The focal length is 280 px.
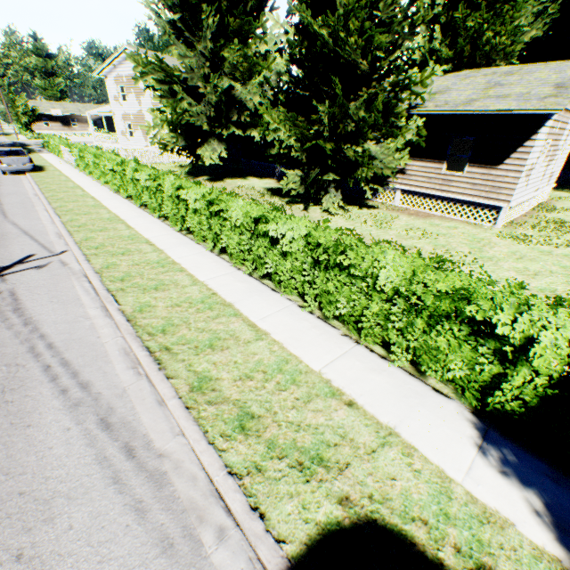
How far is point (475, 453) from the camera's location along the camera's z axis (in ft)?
11.8

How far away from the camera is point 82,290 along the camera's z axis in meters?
6.89

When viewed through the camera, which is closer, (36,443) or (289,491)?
(289,491)

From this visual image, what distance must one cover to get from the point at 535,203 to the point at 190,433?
72.7ft

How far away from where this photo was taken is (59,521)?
2924 mm

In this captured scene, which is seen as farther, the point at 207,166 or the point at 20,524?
the point at 207,166

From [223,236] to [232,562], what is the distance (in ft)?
23.0

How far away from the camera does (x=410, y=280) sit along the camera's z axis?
4430mm

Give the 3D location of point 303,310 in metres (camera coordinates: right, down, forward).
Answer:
(0.40, 0.55, 6.18)

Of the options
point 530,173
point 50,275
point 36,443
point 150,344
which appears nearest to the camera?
point 36,443

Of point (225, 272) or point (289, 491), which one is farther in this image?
point (225, 272)

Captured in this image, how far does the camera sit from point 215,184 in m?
19.6

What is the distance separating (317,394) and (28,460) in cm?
372

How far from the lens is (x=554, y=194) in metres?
21.0

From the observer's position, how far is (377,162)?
12.4 metres

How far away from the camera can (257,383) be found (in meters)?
4.45

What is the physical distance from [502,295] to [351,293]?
2.26 metres

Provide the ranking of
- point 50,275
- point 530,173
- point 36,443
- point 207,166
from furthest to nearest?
1. point 207,166
2. point 530,173
3. point 50,275
4. point 36,443

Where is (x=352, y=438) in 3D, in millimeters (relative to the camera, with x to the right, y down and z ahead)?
(875, 1999, 3709)

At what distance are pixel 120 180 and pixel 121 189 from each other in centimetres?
56

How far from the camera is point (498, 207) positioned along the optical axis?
495 inches

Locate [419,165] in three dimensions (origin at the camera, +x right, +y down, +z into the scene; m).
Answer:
(6.82, -6.05, 14.40)

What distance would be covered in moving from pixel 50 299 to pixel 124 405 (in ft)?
13.4
